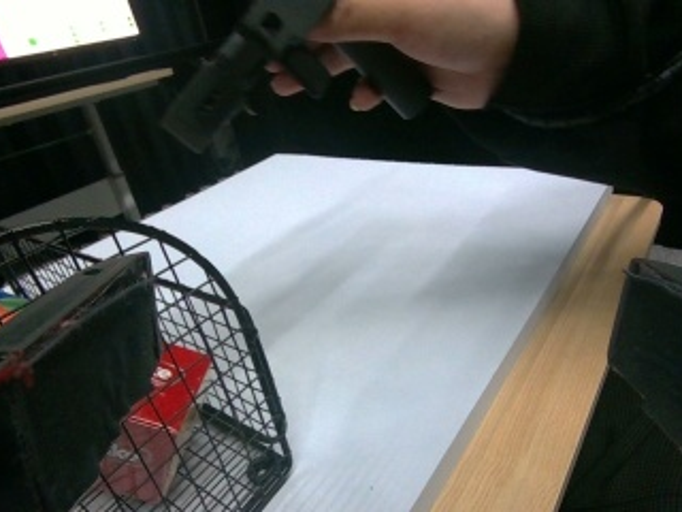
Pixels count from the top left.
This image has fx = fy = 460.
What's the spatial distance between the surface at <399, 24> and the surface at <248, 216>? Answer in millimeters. 362
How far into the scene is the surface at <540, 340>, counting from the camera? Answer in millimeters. 306
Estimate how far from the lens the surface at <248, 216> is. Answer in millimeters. 553
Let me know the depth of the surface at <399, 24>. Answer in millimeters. 226
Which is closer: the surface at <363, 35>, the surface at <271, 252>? surface at <363, 35>
